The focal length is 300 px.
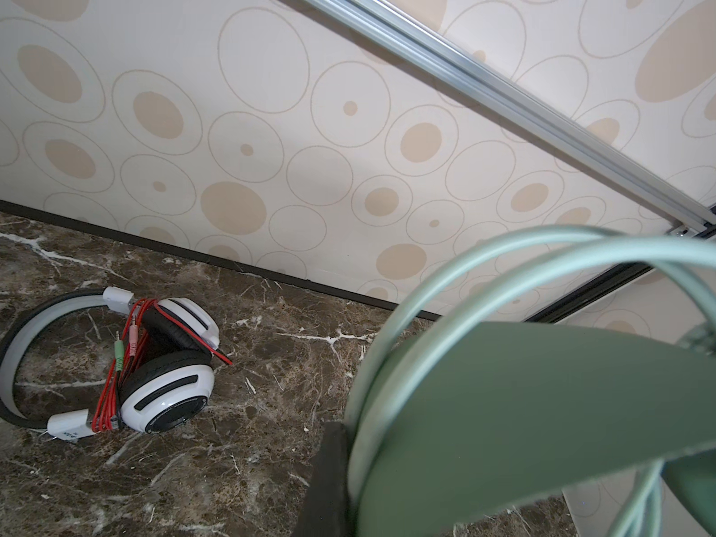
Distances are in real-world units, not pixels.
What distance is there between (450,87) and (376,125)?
0.100 metres

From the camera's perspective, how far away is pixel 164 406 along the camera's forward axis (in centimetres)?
31.9

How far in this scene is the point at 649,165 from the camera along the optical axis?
0.476m

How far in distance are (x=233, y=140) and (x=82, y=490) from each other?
0.419 m

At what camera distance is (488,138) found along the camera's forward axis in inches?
16.98

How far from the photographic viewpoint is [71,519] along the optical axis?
30.0 cm

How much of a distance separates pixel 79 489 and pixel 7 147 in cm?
42.3

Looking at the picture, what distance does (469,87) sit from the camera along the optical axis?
34.3 centimetres

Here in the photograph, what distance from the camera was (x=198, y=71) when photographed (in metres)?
0.349

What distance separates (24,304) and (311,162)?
16.35 inches

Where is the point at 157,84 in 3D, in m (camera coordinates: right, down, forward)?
(-0.242, -0.207, 0.356)

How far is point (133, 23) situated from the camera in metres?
0.311

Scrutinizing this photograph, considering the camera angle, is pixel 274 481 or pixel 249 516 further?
pixel 274 481

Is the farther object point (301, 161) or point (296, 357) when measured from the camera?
point (296, 357)

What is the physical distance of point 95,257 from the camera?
447mm

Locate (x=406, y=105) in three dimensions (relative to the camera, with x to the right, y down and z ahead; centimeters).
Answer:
(6.2, -19.7, 39.2)

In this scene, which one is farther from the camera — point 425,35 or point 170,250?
point 170,250

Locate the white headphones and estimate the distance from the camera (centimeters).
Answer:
(167, 367), 32.6 centimeters
